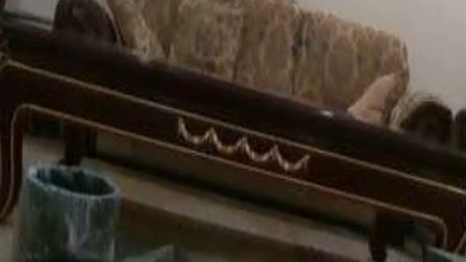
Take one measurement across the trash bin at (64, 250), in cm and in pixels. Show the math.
Actual size ≈ 23.3 cm
Endpoints: (13, 244), (115, 256)
Size in the image = √((115 - 13)² + (256 - 244)²) = 103 px
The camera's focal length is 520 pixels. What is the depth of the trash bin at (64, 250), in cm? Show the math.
Depth = focal length · actual size / size in the image = 520 · 23.3 / 103 = 117.6 cm
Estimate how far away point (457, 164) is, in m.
1.760
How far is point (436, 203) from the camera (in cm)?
178.3
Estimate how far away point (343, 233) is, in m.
2.825
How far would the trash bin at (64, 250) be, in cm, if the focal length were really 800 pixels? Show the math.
Depth = focal length · actual size / size in the image = 800 · 23.3 / 103 = 181.0 cm
